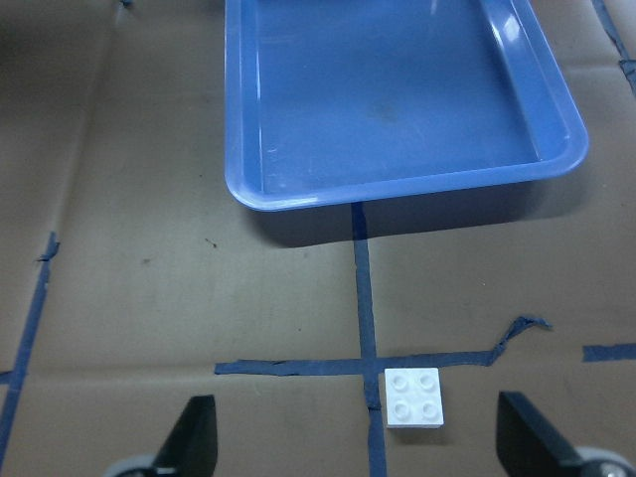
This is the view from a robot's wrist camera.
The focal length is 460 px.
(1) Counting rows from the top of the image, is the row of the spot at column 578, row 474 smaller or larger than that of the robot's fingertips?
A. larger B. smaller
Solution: A.
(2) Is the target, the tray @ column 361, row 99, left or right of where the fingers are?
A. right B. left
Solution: A.
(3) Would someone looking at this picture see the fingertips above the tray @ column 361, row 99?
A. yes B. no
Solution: B.
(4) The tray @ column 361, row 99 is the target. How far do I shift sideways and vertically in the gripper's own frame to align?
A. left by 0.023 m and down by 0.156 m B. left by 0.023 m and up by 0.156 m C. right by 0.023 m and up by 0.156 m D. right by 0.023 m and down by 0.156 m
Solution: C.
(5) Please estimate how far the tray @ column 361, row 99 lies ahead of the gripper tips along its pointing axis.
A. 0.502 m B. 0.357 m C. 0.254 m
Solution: C.
